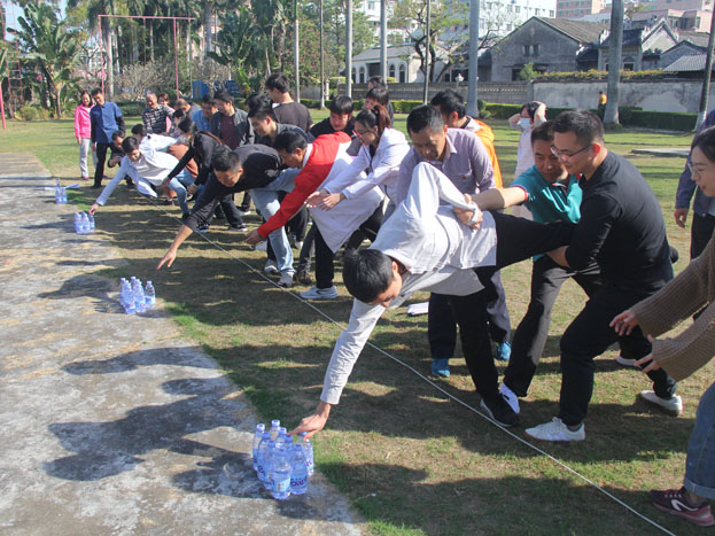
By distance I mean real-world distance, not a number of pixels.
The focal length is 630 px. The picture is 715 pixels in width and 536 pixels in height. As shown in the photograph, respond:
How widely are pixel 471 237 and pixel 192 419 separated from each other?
207 centimetres

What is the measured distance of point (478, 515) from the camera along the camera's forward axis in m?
3.03

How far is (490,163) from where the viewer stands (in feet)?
15.2

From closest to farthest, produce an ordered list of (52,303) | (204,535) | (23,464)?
(204,535)
(23,464)
(52,303)

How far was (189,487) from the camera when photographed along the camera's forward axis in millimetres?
3255

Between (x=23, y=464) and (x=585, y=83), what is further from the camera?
(x=585, y=83)

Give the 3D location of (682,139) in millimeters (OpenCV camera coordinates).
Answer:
(12855, -5089, 25027)

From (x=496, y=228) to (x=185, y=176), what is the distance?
7.34 meters

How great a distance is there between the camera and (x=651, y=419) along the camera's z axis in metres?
3.93

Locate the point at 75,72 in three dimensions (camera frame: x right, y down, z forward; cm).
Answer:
(-2214, -1529, 4871)

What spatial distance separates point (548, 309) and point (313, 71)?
191ft

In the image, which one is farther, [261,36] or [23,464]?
[261,36]

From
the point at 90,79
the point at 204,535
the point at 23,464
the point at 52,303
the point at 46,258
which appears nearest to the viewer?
the point at 204,535

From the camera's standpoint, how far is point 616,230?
335 cm

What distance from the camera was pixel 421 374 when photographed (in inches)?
179

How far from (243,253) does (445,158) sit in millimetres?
4163

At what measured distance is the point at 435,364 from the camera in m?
4.57

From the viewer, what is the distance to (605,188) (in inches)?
129

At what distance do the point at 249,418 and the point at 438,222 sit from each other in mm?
1755

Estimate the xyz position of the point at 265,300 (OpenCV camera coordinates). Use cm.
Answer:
(-93, 32, 630)

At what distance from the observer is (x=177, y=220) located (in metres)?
10.1

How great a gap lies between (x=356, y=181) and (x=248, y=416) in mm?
2590

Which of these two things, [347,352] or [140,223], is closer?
[347,352]
